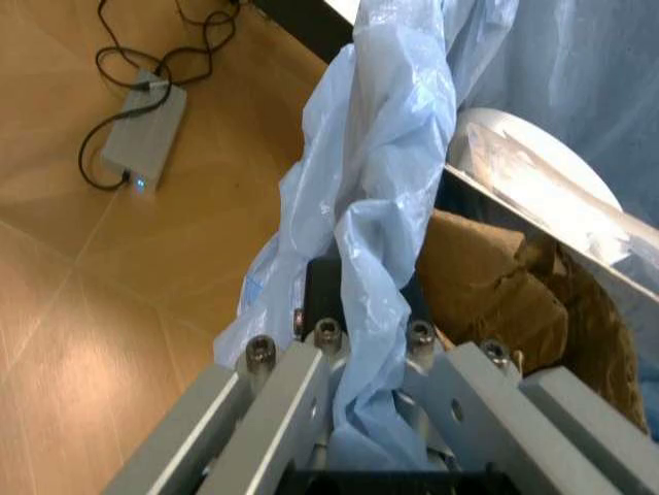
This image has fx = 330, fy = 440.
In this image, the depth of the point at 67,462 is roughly 67 centimeters.
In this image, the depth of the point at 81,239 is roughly 81 centimeters.
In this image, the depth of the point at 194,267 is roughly 90 centimeters.
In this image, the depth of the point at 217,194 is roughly 100 centimeters.
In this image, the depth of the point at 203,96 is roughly 108 centimeters.
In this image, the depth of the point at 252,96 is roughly 117 centimeters.
